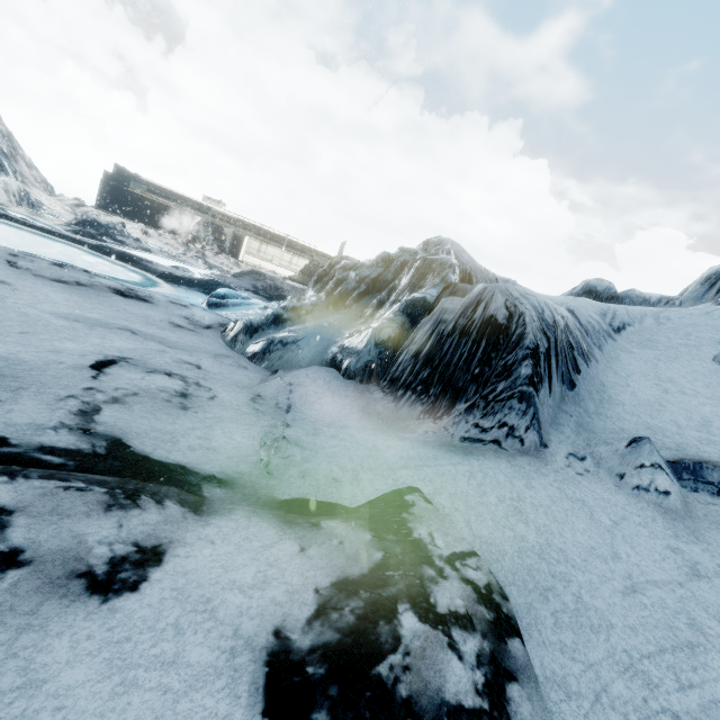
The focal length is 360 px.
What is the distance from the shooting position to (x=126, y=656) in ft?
5.72

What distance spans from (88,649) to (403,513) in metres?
2.42

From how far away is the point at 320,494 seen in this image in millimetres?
3701

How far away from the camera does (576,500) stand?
3861 mm

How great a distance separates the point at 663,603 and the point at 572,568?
2.10 feet

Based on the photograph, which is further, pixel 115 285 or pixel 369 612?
pixel 115 285

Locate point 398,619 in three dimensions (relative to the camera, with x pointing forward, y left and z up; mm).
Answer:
(2309, -249, -1663)

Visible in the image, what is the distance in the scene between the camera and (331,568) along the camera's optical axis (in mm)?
2637

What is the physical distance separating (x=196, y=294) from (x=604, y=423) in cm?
1468

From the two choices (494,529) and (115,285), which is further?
(115,285)

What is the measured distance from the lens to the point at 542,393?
16.8 feet

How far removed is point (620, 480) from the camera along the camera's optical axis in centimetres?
423

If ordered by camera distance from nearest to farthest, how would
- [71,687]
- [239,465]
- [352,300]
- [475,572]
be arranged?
1. [71,687]
2. [475,572]
3. [239,465]
4. [352,300]

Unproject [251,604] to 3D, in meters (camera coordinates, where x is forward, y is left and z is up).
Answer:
(2.21, 0.66, -1.50)

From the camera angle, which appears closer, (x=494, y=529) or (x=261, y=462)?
(x=494, y=529)

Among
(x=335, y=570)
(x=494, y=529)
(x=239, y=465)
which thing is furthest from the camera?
(x=239, y=465)

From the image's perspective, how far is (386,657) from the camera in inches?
81.4

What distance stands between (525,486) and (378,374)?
12.2 ft

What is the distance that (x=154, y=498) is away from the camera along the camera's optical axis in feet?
8.79

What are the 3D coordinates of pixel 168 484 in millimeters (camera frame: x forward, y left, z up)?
(2994, 1595, -1034)

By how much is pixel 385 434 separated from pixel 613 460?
293 cm

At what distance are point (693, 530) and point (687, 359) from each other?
18.5 ft

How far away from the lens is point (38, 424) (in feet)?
10.5
